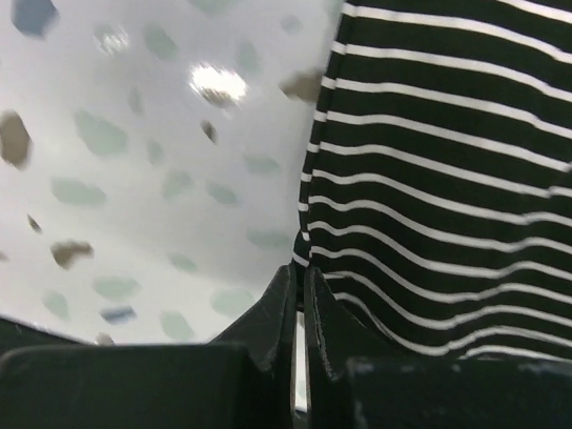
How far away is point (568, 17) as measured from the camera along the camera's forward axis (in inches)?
4.37

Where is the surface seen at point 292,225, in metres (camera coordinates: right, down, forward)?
(0.003, 0.004, 0.153)

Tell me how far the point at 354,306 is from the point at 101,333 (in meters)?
0.117

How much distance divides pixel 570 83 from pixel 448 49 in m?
0.038

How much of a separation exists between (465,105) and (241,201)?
81 millimetres

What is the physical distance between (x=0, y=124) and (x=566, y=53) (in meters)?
0.185

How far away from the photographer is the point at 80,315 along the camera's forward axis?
187 mm

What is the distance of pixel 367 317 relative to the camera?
16.1cm

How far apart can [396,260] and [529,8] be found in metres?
0.086

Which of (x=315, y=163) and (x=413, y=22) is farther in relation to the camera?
(x=315, y=163)

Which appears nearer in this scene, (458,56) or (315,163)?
(458,56)

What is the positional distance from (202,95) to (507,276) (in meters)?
0.125

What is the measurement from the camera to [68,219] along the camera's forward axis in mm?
164

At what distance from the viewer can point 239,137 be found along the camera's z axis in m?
0.140

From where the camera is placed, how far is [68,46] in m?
0.135

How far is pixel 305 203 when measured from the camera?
14.6 centimetres

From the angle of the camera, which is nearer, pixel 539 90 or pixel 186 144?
pixel 539 90

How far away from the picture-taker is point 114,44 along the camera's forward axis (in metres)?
0.133

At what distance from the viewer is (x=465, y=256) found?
0.140 m

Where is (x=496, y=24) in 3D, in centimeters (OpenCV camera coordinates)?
(5.9, -5.3, 11.3)

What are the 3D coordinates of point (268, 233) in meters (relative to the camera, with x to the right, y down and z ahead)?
(-0.006, 0.007, 0.156)
